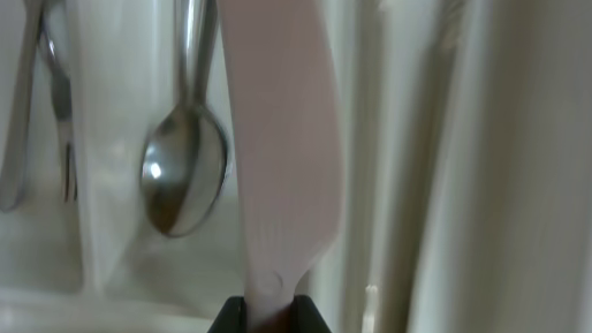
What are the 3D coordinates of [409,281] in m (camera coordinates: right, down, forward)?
(0.057, 0.058, 0.189)

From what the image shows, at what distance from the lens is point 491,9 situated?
0.173m

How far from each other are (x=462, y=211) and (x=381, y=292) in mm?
57

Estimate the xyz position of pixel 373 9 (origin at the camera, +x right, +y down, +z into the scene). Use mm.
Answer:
(36, -73, 180)

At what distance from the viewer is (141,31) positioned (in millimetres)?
188

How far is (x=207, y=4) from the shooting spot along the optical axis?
18.8 cm

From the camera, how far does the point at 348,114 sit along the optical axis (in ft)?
0.599

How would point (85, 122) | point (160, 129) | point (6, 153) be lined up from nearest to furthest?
point (85, 122) < point (160, 129) < point (6, 153)

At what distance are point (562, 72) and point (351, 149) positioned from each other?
97 mm

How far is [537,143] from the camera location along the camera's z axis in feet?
0.574

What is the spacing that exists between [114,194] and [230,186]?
0.056 meters

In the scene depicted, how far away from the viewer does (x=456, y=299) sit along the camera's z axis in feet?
0.625

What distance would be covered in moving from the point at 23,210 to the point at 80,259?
60 millimetres

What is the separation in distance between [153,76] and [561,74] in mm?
191

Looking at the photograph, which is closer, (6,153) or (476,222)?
(476,222)

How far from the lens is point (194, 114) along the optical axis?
7.13 inches

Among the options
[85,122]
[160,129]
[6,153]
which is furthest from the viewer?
[6,153]

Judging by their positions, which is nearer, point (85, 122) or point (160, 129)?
point (85, 122)

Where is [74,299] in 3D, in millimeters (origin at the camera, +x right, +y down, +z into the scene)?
(-104, 62, 166)

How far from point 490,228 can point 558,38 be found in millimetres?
88

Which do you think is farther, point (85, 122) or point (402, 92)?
point (402, 92)

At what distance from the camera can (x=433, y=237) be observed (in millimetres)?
190

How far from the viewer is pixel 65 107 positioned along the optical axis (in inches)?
7.91
